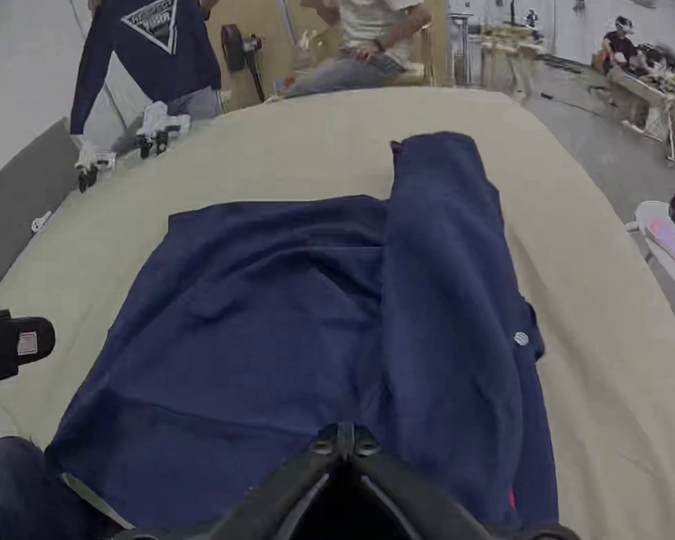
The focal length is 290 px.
Which is nearer to the camera, would you say: point [526, 101] or point [314, 342]?
Depth-wise, of point [526, 101] and point [314, 342], the nearer is point [314, 342].
Seen from the camera, which is farther off, point [548, 107] or point [151, 446]?
Between point [548, 107] and point [151, 446], the greater distance from the camera belongs to point [548, 107].
Camera distance of point [305, 319]?
Point [305, 319] appears at a camera distance of 27 cm.
Tell me the distance from the viewpoint to point [550, 143].
The scene depth at point [550, 143] is 49 cm.
